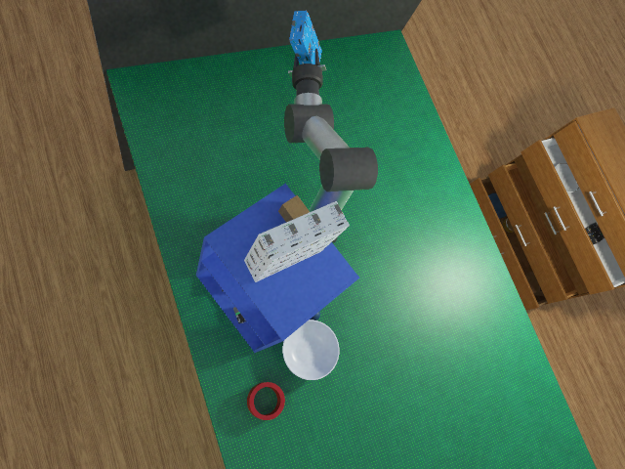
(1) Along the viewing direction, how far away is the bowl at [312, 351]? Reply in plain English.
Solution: Along the camera's viewing axis, the bowl at [312, 351] is 1.46 meters out.
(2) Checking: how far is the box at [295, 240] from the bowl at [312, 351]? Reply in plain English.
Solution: Measured in 3D, the distance from the box at [295, 240] to the bowl at [312, 351] is 0.65 meters.
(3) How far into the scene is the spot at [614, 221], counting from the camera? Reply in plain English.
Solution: Relative to the camera, the spot at [614, 221] sits at a depth of 2.13 meters.
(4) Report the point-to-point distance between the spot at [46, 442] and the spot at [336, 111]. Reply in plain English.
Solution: Taking depth into account, the spot at [46, 442] and the spot at [336, 111] are 1.69 meters apart.
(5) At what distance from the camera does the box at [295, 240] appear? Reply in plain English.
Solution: The picture puts the box at [295, 240] at a depth of 0.91 meters.
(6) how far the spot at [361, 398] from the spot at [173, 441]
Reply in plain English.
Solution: Going straight from the spot at [361, 398] to the spot at [173, 441] covers 0.97 meters.
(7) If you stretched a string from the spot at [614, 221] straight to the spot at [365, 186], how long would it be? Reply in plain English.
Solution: The distance from the spot at [614, 221] to the spot at [365, 186] is 1.56 meters.
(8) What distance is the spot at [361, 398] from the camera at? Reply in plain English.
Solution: The spot at [361, 398] is at a depth of 1.47 meters.
